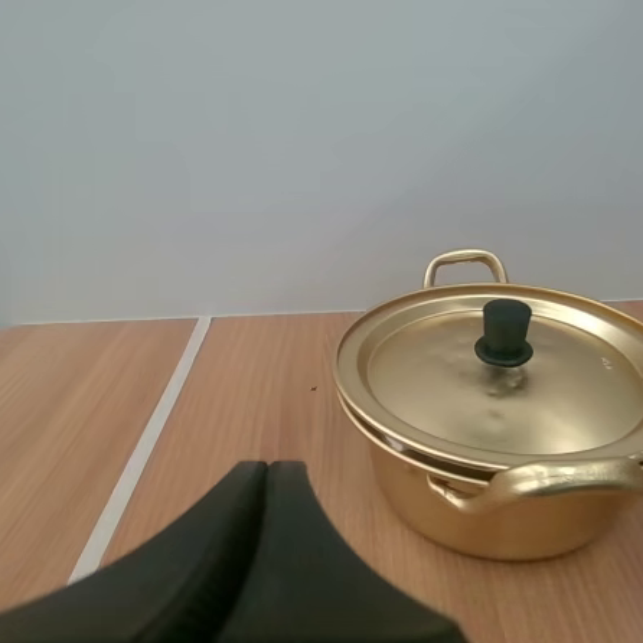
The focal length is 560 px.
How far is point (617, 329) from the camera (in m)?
0.300
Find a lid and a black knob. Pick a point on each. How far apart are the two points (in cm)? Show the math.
Lid: at (561, 378), depth ≈ 26.3 cm
Black knob: at (503, 346), depth ≈ 26.9 cm
Difference across the image ≈ 2.9 cm
Depth difference = 26.9 - 26.3 = 0.6 cm
Distance = √(difference across the image² + depth difference²) = √(2.9² + 0.6²) = 3.0 cm
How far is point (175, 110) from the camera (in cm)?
41.6
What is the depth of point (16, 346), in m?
0.484
